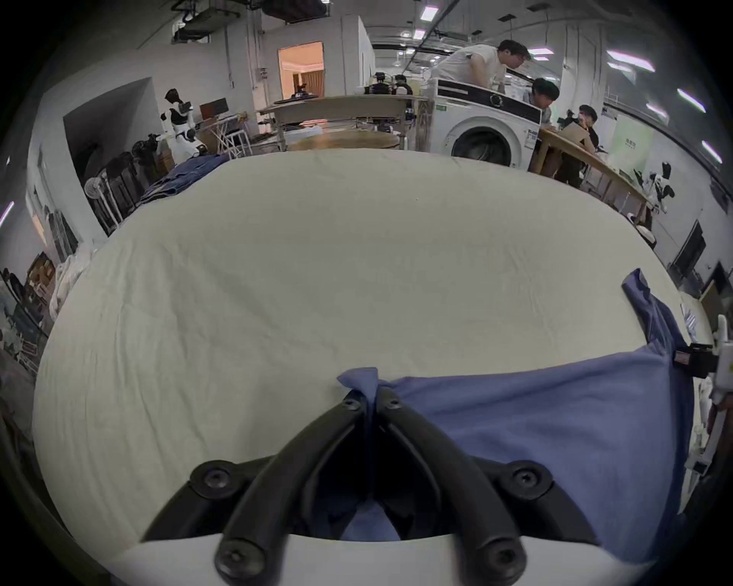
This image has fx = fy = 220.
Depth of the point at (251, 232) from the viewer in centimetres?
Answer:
26.0 cm.
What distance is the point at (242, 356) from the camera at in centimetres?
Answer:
15.1 cm.
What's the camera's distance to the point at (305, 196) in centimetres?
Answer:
32.5 cm.
